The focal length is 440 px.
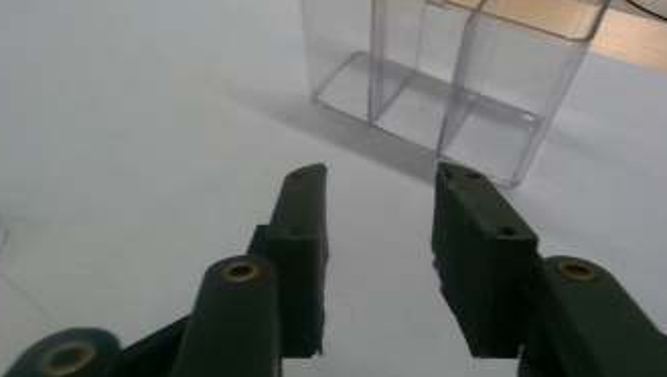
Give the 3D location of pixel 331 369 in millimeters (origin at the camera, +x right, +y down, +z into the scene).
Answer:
(-1, 69, 171)

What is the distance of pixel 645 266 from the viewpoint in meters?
0.19

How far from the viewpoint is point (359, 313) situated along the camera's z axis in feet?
0.60

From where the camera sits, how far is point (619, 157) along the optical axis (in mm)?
229

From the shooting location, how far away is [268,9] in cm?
32.3

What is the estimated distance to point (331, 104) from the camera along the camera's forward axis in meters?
0.25

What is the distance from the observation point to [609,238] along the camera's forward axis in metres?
0.20

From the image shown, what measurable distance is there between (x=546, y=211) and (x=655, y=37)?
221 mm

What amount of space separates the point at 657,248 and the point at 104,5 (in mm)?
388

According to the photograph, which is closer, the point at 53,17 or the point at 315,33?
the point at 315,33

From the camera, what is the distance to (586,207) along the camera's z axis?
8.30 inches

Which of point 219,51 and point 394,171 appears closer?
point 394,171

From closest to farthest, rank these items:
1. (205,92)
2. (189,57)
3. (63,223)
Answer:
1. (63,223)
2. (205,92)
3. (189,57)

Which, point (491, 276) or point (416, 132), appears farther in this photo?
point (416, 132)

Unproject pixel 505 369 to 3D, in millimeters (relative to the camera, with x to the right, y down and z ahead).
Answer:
(66, 69, 168)

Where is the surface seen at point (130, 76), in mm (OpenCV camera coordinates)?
(-129, -72, 280)

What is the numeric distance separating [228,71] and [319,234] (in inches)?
8.93

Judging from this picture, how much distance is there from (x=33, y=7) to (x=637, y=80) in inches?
16.91

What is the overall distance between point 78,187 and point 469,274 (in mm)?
214

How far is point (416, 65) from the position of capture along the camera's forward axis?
19.7cm

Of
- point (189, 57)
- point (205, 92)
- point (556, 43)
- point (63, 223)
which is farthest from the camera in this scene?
point (189, 57)

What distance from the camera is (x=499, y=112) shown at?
0.628 feet

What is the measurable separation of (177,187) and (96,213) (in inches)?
1.57
